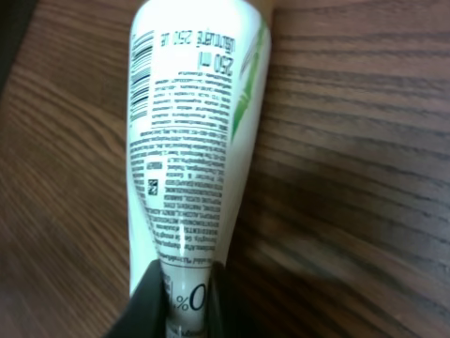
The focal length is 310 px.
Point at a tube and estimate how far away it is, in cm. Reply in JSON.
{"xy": [201, 38], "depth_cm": 8.8}
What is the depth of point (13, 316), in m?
0.176
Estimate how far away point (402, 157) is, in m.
0.098
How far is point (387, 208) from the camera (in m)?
0.097
